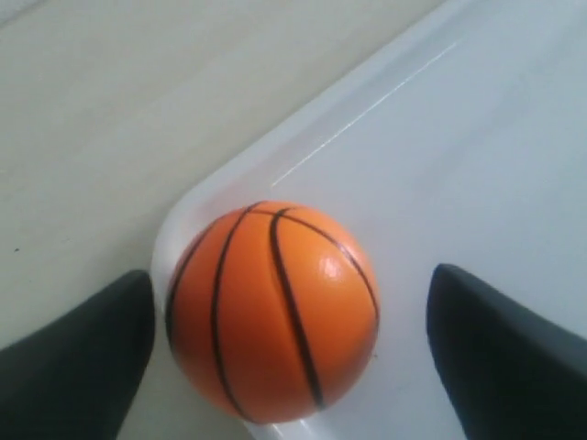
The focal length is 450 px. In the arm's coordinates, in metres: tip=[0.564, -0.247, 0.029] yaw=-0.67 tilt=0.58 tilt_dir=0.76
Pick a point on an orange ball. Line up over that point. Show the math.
Orange ball: at (273, 313)
Spot straight below the gripper: (298, 319)
Error right in the image ≈ -0.007 m
Error up in the image ≈ 0.002 m
Image right, in the arm's axes = (cos(yaw), sin(yaw)) = (cos(-0.67), sin(-0.67)) = (0.784, -0.621)
Image up, in the arm's axes = (-sin(yaw), cos(yaw)) = (0.621, 0.784)
Move = error right · image right + error up · image up = -0.007 · (0.784, -0.621) + 0.002 · (0.621, 0.784) = (-0.004, 0.006) m
New position = tip + move = (0.564, -0.247) + (-0.004, 0.006) = (0.560, -0.241) m
Length of the move = √((-0.004)² + 0.006²) = 0.007 m
Lined up to begin with (within 0.02 m)? 0.007 < 0.02, so yes
